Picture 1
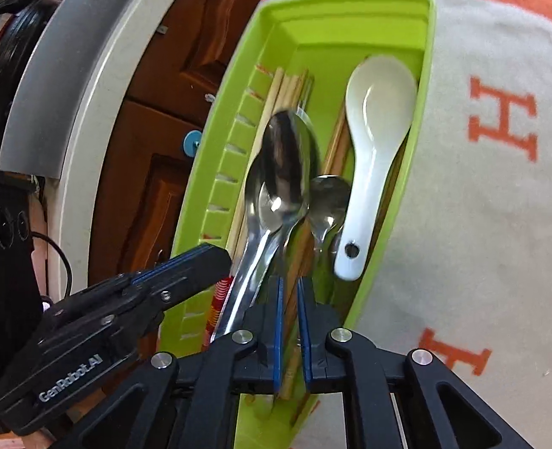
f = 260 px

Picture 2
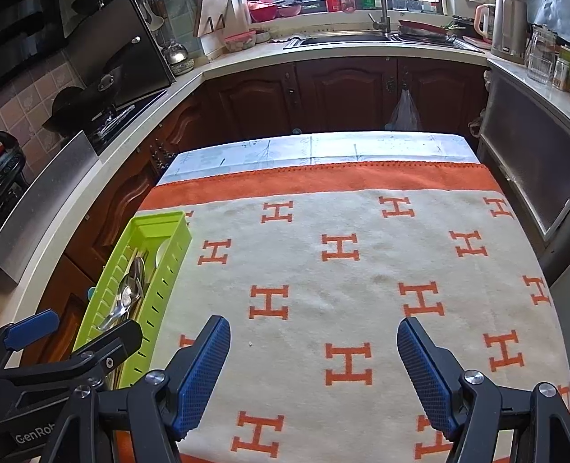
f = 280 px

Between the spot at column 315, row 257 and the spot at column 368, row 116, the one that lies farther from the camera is the spot at column 368, row 116.
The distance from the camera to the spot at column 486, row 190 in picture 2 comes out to thirty-six centimetres.
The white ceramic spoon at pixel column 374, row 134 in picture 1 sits twelve centimetres from the camera.
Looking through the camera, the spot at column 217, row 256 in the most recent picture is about thirty-eight centimetres away.
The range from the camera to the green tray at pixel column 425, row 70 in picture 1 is eight centimetres.
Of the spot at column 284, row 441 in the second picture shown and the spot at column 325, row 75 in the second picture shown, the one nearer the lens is the spot at column 284, row 441 in the second picture shown.
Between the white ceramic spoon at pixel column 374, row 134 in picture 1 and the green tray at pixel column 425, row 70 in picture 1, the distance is five centimetres.
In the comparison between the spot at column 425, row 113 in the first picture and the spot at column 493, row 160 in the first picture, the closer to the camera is the spot at column 493, row 160 in the first picture.
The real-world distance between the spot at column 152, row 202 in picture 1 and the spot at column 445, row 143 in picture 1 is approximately thirty-three centimetres.
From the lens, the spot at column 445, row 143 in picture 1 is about twelve centimetres away.
